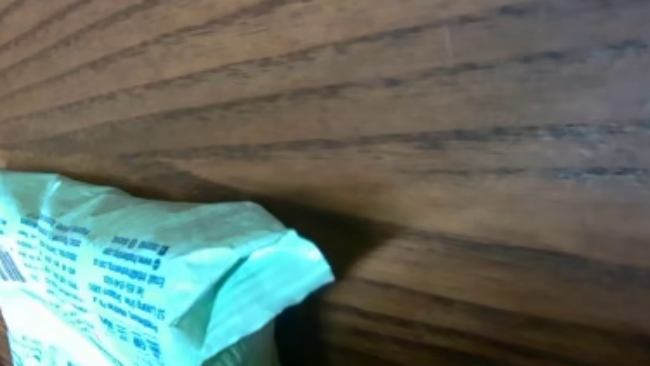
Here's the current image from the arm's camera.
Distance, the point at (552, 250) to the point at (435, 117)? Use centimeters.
~2.2 centimeters
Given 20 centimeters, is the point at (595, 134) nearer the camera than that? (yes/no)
Yes
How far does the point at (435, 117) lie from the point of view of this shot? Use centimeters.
~7.9 centimeters
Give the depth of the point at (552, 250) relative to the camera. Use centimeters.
~7.4 centimeters
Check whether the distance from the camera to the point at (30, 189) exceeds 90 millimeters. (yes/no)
Yes
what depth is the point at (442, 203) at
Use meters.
~0.081 meters
